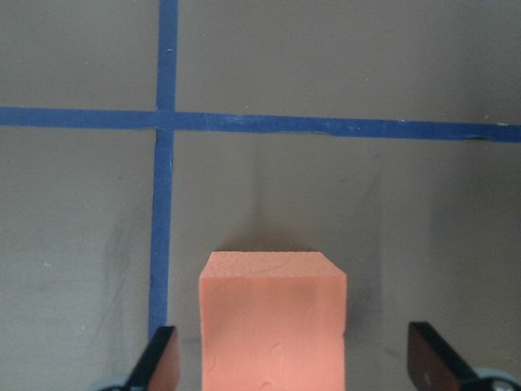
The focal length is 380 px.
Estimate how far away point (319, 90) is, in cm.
20.6
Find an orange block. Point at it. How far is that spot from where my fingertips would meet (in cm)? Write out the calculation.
Where the fingertips would meet: pixel (290, 332), depth ≈ 16.0 cm
Orange block: pixel (273, 305), depth ≈ 14.7 cm
Forward = object depth - fingertip depth = 14.7 - 16.0 = -1.3 cm
Right of the fingertips ≈ -0.7 cm
Down from the fingertips ≈ -1.5 cm
Total distance = √(forward² + right² + down²) = √((-1.3)² + (-0.7)² + (-1.5)²) = 2.1 cm
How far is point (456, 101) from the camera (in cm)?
20.9
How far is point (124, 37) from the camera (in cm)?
20.2
